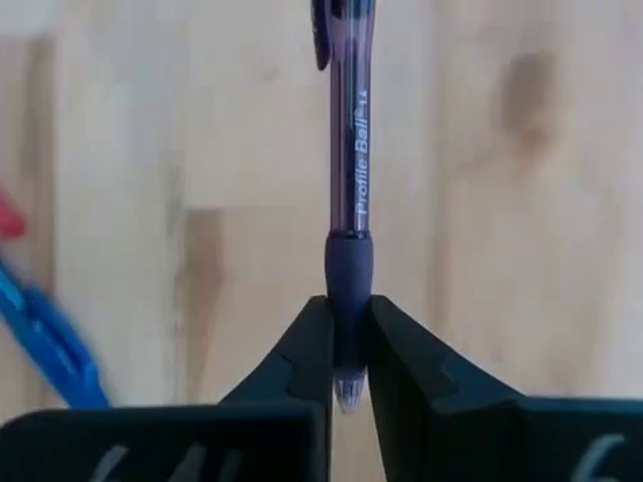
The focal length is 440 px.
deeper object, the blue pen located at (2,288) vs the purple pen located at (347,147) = The blue pen
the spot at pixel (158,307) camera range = 14.2 cm
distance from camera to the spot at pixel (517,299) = 14.1 cm
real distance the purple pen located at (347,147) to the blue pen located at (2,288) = 12.3 cm
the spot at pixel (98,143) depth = 13.7 cm
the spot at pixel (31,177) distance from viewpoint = 14.0 cm
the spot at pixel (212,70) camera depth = 13.5 cm
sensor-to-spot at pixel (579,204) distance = 13.9 cm
